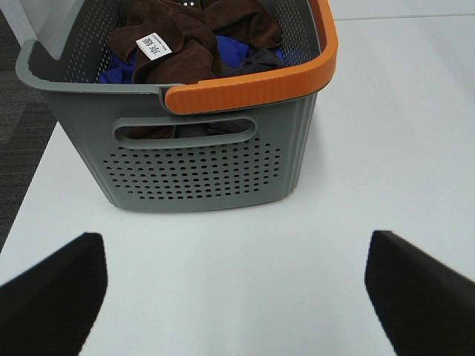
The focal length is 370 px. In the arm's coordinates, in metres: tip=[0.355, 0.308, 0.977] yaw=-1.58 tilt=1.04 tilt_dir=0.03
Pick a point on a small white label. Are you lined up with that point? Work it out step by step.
Small white label: pixel (152, 44)
Spot straight below the gripper: below the picture
Error right in the picture ≈ -0.098 m
Error up in the picture ≈ 0.310 m
Picture right, in the arm's axes = (cos(yaw), sin(yaw)) = (cos(-1.58), sin(-1.58)) = (-0.009, -1.000)
Picture up, in the arm's axes = (-sin(yaw), cos(yaw)) = (1.000, -0.009)
Move = error right × picture right + error up × picture up = -0.098 × (-0.009, -1.000) + 0.310 × (1.000, -0.009) = (0.311, 0.095) m
Target = tip + move = (0.355, 0.308) + (0.311, 0.095) = (0.666, 0.403) m
Distance to move = √(0.311² + 0.095²) = 0.325 m
Lined up (within 0.02 m)? 0.325 ≥ 0.02, so no
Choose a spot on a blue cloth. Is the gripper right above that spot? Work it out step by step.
Blue cloth: pixel (119, 72)
Spot straight below the gripper: below the picture
Error right in the picture ≈ -0.154 m
Error up in the picture ≈ 0.330 m
Picture right, in the arm's axes = (cos(yaw), sin(yaw)) = (cos(-1.58), sin(-1.58)) = (-0.009, -1.000)
Picture up, in the arm's axes = (-sin(yaw), cos(yaw)) = (1.000, -0.009)
Move = error right × picture right + error up × picture up = -0.154 × (-0.009, -1.000) + 0.330 × (1.000, -0.009) = (0.331, 0.151) m
Target = tip + move = (0.355, 0.308) + (0.331, 0.151) = (0.686, 0.459) m
Distance to move = √(0.331² + 0.151²) = 0.364 m
Lined up (within 0.02 m)? 0.364 ≥ 0.02, so no
